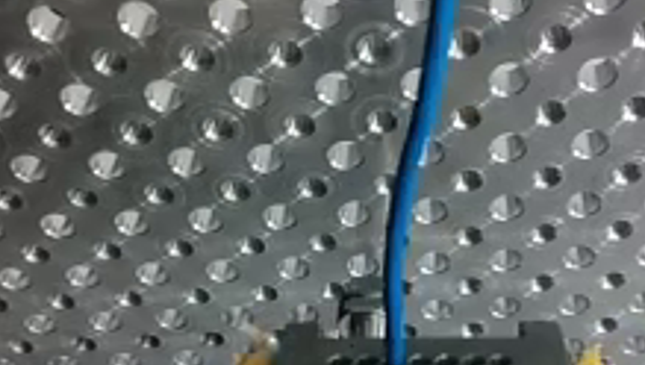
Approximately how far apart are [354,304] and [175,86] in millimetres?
85

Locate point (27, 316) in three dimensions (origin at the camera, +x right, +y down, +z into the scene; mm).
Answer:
(-90, 41, 279)

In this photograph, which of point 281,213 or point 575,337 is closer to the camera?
point 281,213

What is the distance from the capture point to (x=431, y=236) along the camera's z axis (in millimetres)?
241

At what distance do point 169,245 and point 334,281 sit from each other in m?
0.047

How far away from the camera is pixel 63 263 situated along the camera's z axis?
260mm

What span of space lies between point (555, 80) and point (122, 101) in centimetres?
10.3

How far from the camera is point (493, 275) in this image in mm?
248

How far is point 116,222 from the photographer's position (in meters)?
0.248

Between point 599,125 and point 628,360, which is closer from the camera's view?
point 599,125

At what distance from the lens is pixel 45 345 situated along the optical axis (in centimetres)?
28.8

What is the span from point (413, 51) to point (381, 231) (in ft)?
0.190

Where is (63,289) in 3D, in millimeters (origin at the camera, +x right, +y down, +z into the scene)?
(-76, 32, 268)

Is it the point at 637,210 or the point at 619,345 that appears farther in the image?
the point at 619,345

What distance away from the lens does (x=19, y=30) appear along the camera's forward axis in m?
0.210

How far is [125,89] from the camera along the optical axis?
0.218 meters

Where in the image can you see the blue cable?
[419,133]

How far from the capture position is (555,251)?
241 millimetres
